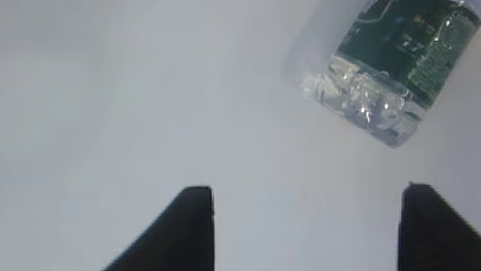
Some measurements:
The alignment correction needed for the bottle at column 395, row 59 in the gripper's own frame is 1.9 inches to the right and 1.3 inches down.
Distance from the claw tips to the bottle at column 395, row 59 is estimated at 7.8 inches.
